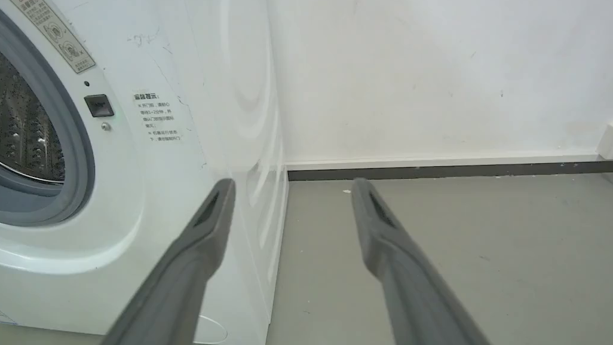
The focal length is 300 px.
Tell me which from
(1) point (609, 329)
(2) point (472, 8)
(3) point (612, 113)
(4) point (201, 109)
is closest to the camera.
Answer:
(4) point (201, 109)

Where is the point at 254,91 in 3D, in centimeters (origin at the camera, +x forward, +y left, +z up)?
(49.6, 9.0, 13.9)

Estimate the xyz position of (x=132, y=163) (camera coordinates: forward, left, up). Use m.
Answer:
(0.310, 0.192, 0.010)

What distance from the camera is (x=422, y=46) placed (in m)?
0.699

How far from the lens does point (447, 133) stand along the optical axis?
819 millimetres

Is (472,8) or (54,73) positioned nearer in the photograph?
(54,73)

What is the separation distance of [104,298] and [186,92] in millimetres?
405

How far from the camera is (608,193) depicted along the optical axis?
80.2 cm

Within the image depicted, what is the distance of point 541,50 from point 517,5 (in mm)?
128

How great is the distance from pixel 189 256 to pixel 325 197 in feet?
2.622

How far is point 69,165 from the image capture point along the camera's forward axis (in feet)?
1.022

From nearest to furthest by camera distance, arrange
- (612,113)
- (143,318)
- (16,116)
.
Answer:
(143,318), (16,116), (612,113)

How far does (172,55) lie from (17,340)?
30.14 inches

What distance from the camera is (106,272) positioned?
39.9 centimetres

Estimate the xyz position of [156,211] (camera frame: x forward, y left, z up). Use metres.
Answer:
(0.324, 0.172, -0.044)

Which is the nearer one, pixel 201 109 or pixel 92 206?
pixel 201 109

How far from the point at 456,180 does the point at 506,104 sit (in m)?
0.240

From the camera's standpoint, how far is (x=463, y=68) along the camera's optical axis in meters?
0.723

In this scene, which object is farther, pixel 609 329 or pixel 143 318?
pixel 609 329

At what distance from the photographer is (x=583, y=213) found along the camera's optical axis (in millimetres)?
752

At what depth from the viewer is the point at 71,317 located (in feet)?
1.649

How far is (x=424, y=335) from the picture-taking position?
0.064 metres

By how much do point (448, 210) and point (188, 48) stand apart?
75.3 centimetres
